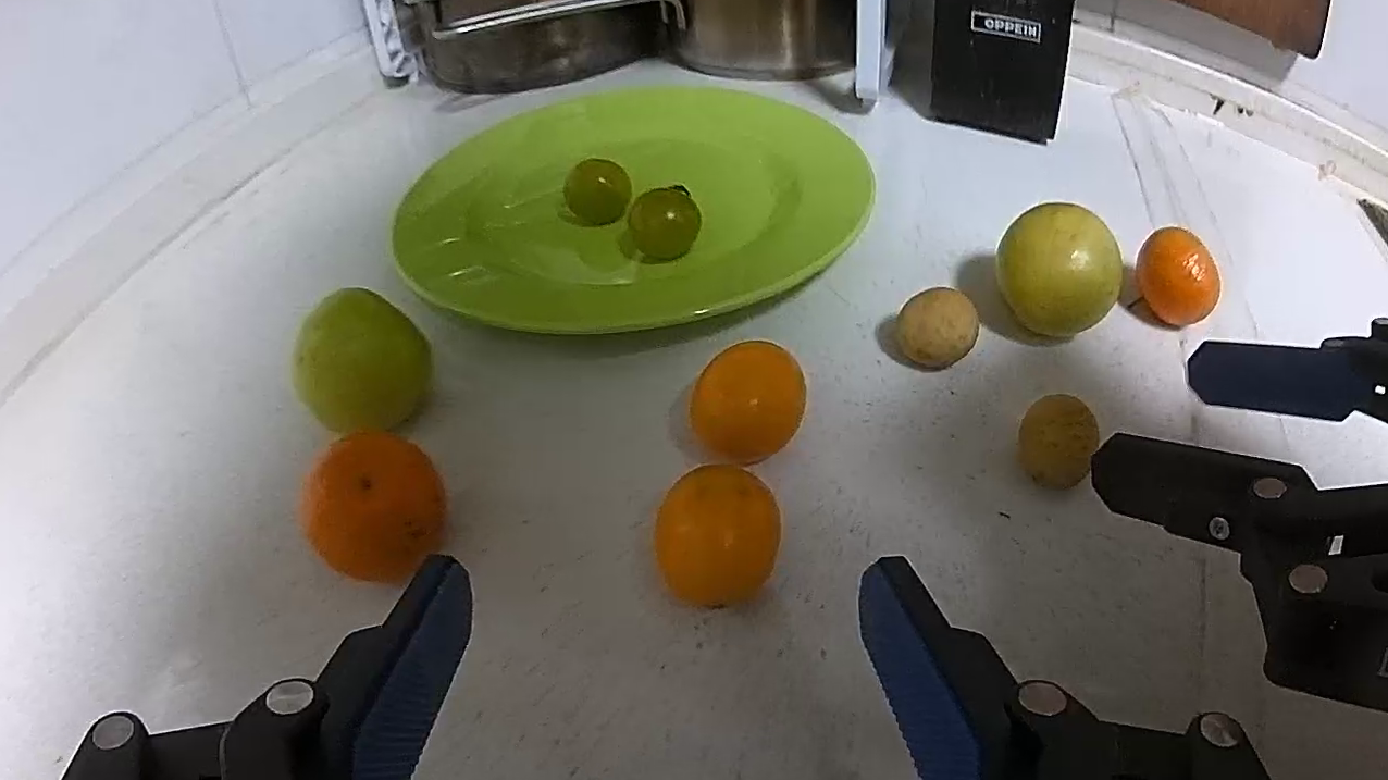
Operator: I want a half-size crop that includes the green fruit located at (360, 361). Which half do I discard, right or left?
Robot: right
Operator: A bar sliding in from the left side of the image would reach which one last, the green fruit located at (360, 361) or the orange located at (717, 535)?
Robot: the orange
